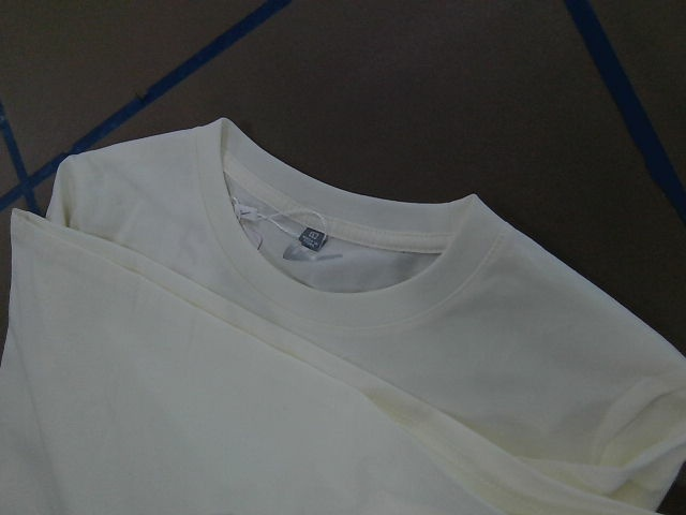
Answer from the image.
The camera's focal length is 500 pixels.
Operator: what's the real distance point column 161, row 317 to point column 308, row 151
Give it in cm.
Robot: about 15.6 centimeters
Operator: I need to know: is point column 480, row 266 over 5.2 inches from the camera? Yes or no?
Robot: yes
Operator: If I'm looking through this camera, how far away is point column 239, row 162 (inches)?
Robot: about 12.8 inches
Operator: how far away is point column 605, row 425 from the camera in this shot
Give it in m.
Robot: about 0.246 meters
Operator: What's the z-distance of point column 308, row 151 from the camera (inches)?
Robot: about 12.0 inches
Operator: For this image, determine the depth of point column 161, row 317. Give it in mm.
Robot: about 346 millimeters
